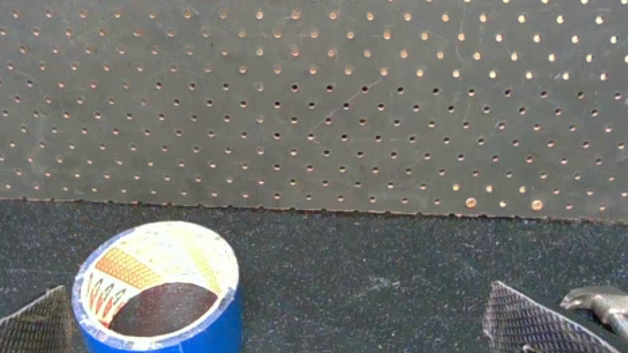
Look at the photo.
How far do I need to slide sideways to line up with the blue tape roll at (161,305)?
a. left 79 mm
b. right 79 mm

a.

How far do I need to slide sideways to line up with the small hammer at (616,310)?
a. right 201 mm
b. left 201 mm

a.

Using the camera on the wrist, should the hand be nudged up or down to point right at the blue tape roll at (161,305)?
a. up
b. down

b.

